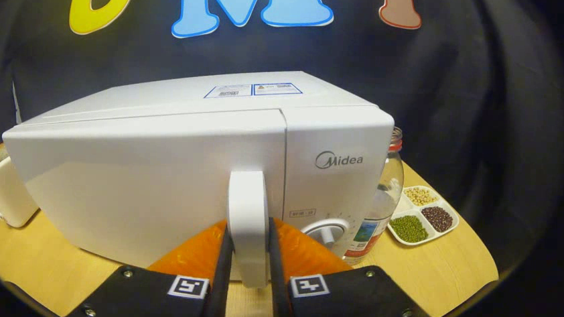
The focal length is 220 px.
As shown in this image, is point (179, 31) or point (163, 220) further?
point (179, 31)

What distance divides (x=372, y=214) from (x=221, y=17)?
0.472m

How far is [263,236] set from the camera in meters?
0.113

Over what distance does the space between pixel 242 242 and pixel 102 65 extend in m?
0.615

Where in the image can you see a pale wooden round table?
[441, 267]

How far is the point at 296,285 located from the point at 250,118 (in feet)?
0.308

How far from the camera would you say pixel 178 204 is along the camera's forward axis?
0.130 m

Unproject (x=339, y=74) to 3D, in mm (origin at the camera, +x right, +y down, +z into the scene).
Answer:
(130, -202, 427)

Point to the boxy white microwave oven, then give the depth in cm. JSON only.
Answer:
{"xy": [193, 166], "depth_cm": 11.5}

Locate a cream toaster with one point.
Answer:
(4, 189)

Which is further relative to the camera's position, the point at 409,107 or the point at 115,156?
the point at 409,107

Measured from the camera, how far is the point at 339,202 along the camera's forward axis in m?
0.148

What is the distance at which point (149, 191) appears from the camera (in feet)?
0.399

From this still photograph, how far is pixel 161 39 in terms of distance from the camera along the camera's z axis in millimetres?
370

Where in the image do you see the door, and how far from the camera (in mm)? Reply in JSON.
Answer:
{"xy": [140, 186], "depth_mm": 119}

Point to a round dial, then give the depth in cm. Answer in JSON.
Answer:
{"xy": [328, 232], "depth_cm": 15.7}

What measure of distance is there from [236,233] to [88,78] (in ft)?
2.145

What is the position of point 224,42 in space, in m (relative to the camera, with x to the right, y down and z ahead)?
(-0.114, -0.274, 0.383)

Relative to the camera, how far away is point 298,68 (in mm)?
418

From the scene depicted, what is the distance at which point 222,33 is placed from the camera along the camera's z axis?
371 mm

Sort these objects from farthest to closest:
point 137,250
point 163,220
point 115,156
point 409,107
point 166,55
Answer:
1. point 409,107
2. point 166,55
3. point 137,250
4. point 163,220
5. point 115,156

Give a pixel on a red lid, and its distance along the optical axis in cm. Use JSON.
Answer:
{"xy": [396, 147], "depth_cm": 17.2}

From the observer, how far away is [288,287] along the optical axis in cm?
7.4
